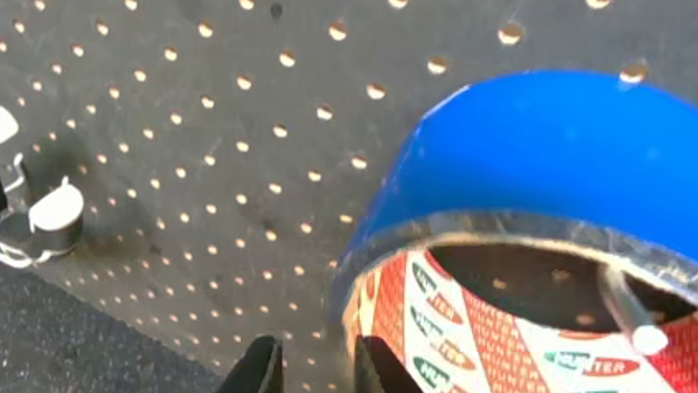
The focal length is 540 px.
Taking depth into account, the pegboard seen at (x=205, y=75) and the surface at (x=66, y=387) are 9.0in apart.
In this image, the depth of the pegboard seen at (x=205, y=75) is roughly 6.4in.
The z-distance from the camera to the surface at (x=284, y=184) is 7.1in.
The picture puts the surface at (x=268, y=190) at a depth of 7.4in.
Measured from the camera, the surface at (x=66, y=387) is 11.7in away.
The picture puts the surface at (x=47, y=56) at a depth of 7.3in.
